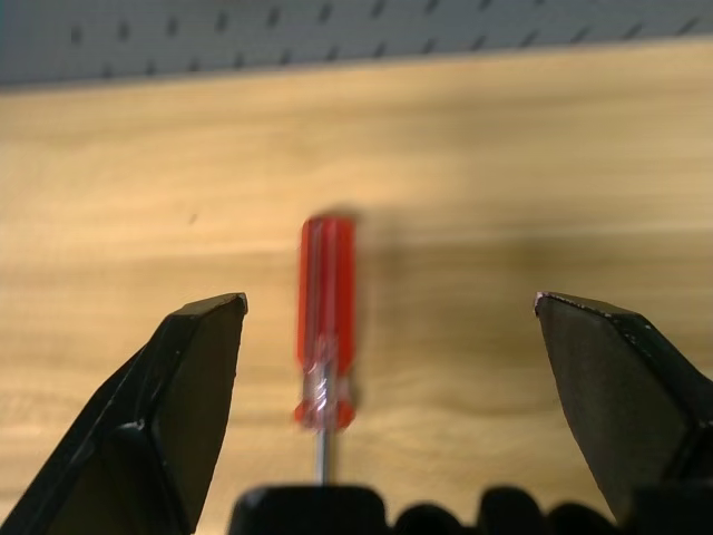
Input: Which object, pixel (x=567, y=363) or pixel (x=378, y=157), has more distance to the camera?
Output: pixel (x=378, y=157)
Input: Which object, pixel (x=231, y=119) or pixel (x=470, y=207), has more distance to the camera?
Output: pixel (x=231, y=119)
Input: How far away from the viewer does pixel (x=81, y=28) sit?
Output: 221 mm
